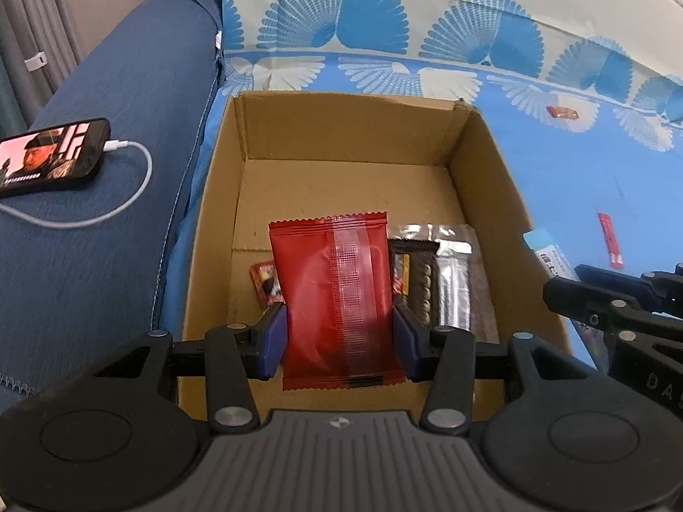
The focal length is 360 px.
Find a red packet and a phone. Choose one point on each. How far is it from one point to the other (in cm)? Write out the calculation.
Red packet: pixel (331, 261), depth ≈ 15.8 cm
Phone: pixel (55, 158), depth ≈ 24.0 cm
Gap across the image ≈ 25.9 cm
Depth gap = 24.0 - 15.8 = 8.2 cm
Distance = sqrt(gap across the image^2 + depth gap^2) = sqrt(25.9^2 + 8.2^2) = 27.2 cm
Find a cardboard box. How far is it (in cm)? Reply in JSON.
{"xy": [293, 153], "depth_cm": 43.9}
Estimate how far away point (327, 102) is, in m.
0.383
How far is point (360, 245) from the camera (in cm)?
16.0
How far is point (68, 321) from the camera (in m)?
0.202
